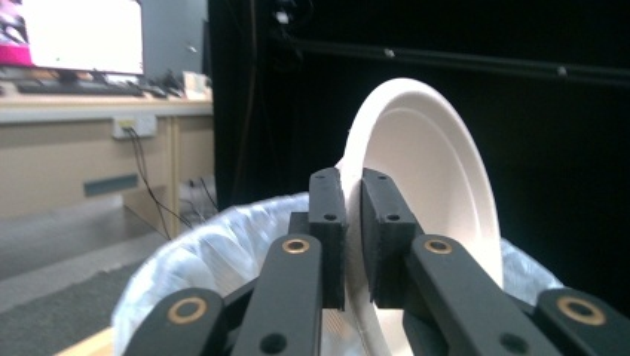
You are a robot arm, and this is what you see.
Locate the plate with one point. Write "skip" for anything that's not in the picture. Answer: column 427, row 193
Which has the lower depth value, the point at column 40, row 233 or the point at column 403, row 156? Answer: the point at column 403, row 156
